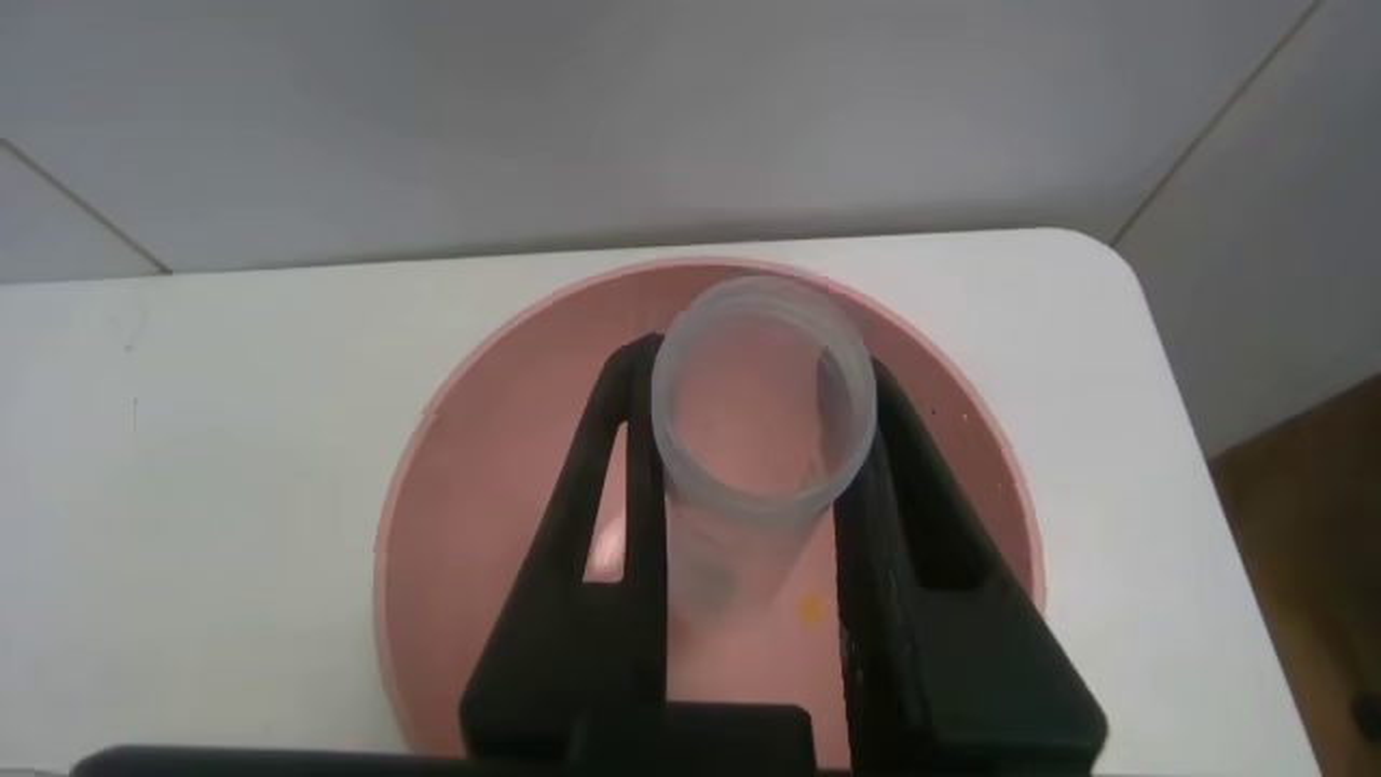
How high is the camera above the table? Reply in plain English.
The camera is 9 inches above the table.

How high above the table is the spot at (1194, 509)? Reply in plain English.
Relative to the table, the height of the spot at (1194, 509) is 0 inches.

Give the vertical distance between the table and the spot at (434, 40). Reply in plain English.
Measured up from the table, the spot at (434, 40) is at 4 inches.

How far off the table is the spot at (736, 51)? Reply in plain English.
Relative to the table, the height of the spot at (736, 51) is 3 inches.

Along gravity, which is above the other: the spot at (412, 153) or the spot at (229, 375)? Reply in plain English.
Of the spot at (412, 153) and the spot at (229, 375), the spot at (412, 153) is higher.

